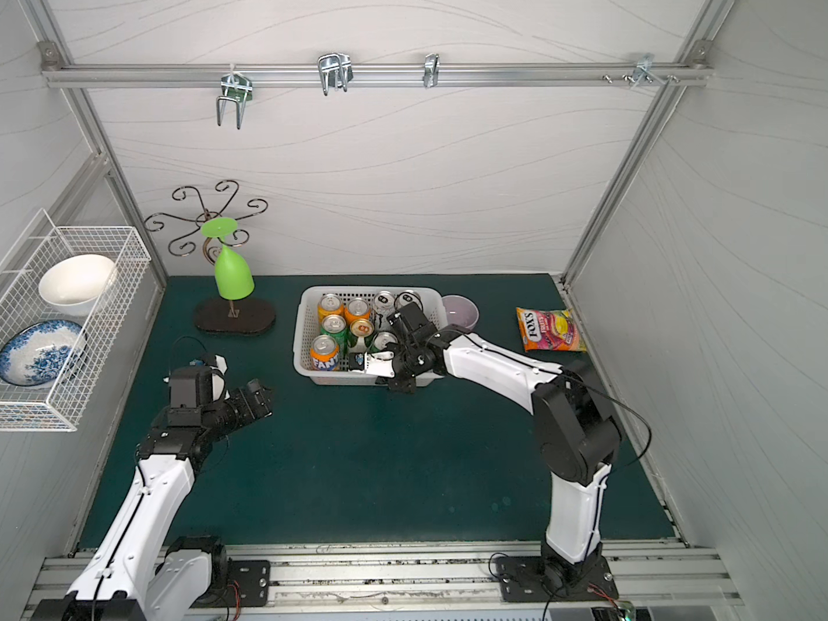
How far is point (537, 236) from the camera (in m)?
1.195
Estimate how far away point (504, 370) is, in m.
0.598
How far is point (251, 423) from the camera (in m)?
0.734
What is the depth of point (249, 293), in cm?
97.8
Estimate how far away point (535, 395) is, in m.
0.525
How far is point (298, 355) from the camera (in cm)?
95.8
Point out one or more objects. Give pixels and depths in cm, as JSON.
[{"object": "black metal cup stand", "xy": [238, 316], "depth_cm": 113.8}, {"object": "green plastic wine glass", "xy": [234, 281], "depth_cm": 95.5}]
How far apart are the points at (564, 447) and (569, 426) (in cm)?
2.6
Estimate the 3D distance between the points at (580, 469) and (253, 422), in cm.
49.6
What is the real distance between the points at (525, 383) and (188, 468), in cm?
45.4
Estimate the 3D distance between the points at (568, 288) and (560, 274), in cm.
5.1
